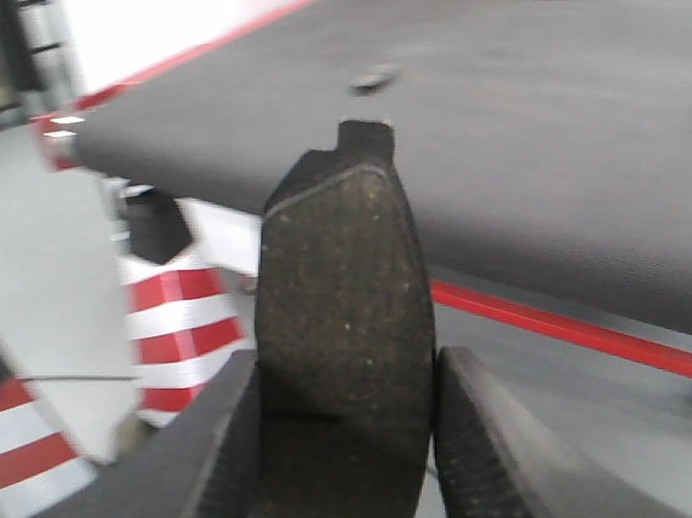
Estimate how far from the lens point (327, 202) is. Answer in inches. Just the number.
4.4
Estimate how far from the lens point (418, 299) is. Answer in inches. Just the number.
4.4
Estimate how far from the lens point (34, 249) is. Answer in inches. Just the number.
85.4
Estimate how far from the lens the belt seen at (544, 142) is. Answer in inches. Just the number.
30.2
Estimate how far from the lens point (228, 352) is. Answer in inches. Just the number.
51.3
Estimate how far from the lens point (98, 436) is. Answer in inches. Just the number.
59.3
